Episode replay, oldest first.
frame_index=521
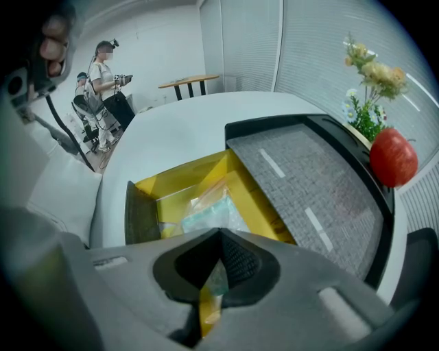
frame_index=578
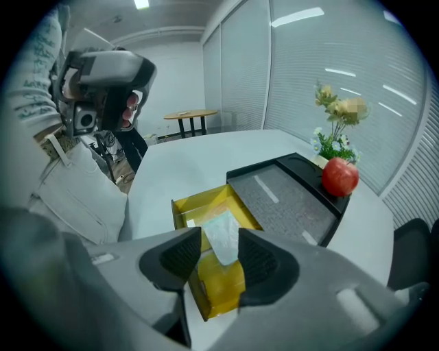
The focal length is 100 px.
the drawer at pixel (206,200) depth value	22.4 centimeters
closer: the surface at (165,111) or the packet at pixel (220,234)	the packet at pixel (220,234)
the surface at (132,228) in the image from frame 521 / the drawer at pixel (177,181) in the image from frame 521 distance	7.3 centimeters
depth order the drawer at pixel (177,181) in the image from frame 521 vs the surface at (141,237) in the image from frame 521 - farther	the drawer at pixel (177,181) in the image from frame 521
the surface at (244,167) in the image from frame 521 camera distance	15.6 centimeters
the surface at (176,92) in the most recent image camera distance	210.0 centimeters
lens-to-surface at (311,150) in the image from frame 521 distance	9.9 centimeters
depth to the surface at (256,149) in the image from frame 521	10.2 centimeters
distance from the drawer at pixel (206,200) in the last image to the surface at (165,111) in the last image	310.0 centimeters
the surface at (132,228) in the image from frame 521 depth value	7.2 centimeters
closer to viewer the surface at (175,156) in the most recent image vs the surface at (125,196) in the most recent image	the surface at (125,196) in the most recent image
